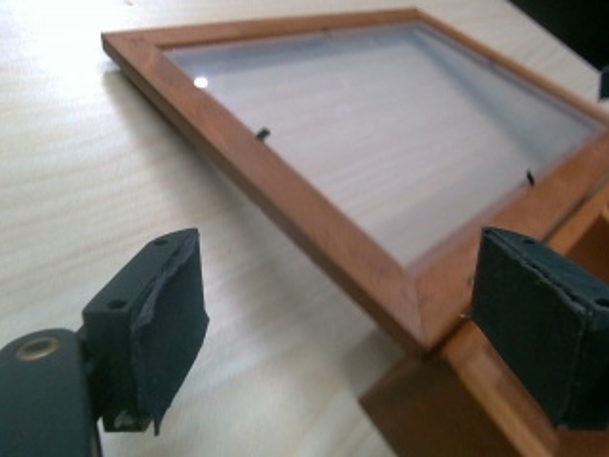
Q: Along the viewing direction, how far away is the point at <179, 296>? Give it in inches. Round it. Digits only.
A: 3
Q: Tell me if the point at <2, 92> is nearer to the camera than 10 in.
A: yes
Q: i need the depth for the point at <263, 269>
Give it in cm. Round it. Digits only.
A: 17
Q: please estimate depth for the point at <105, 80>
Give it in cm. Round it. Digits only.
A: 19
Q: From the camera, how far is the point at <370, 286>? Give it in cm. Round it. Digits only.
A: 11
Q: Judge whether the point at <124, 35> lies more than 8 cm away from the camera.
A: yes
